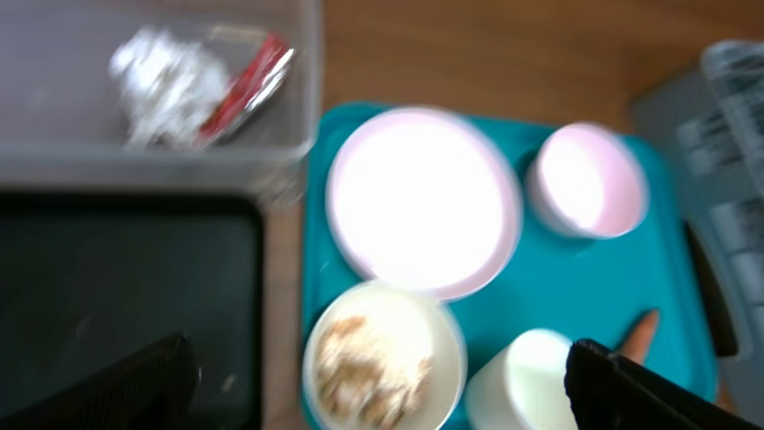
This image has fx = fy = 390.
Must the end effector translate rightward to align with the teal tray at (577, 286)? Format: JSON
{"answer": true}
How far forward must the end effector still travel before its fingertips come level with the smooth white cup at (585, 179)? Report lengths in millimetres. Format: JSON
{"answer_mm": 335}
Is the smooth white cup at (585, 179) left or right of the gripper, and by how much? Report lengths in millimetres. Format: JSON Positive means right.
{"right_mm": 226}
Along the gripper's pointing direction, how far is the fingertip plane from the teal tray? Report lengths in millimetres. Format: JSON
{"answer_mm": 255}
